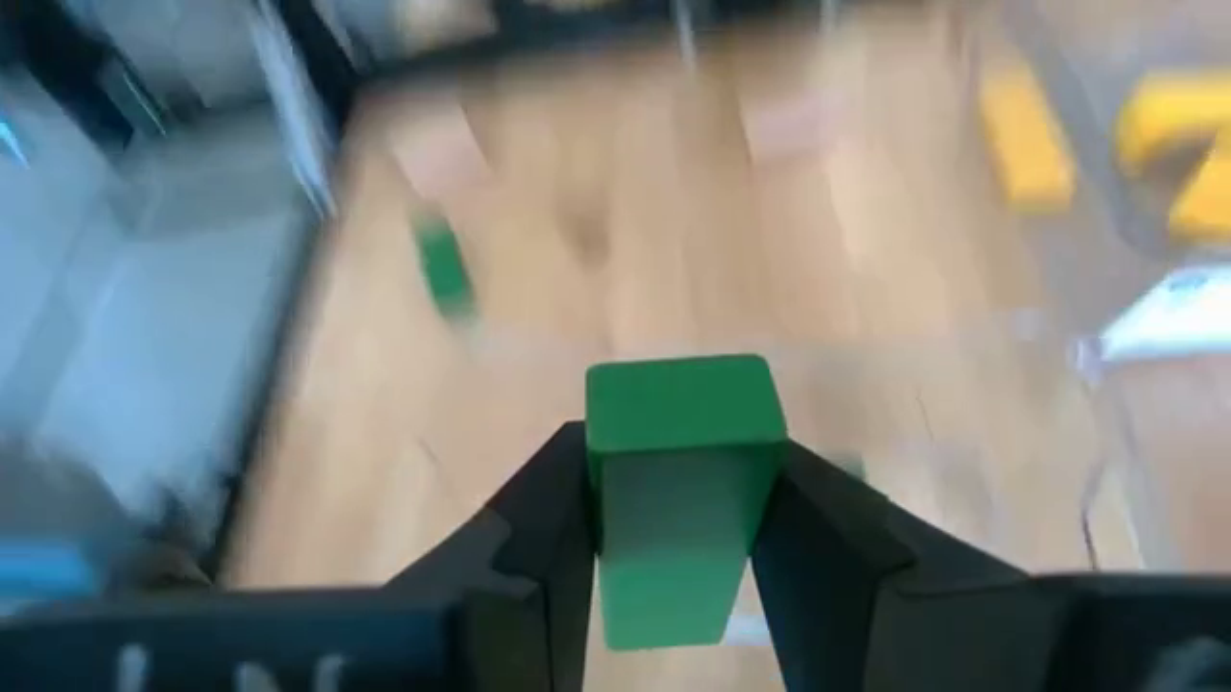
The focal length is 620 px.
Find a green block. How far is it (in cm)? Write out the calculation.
Pixel: (685, 479)
Opposite edges: (600, 508), (767, 496)
Apparent span = sqrt((767 - 600)**2 + (508 - 496)**2) = 167 px
Actual span ~ 2.3 cm
Distance = focal length * actual span / apparent span = 620 * 2.3 / 167 = 8.5 cm
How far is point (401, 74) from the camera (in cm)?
56.8
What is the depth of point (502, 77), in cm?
54.6
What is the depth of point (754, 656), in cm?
27.9
